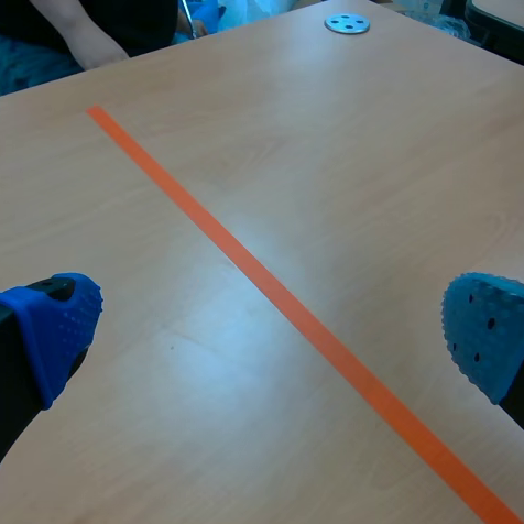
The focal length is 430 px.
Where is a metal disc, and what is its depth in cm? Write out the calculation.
Pixel: (346, 22)
Edge pixels: (325, 23), (369, 23)
Span in pixels = 369 - 325 = 44 px
Actual span ≈ 7.1 cm
Distance from the camera = focal length × actual span / span in pixels = 430 × 7.1 / 44 = 69.4 cm
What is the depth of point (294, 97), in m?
0.55
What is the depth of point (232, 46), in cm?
62.6
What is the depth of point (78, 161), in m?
0.46
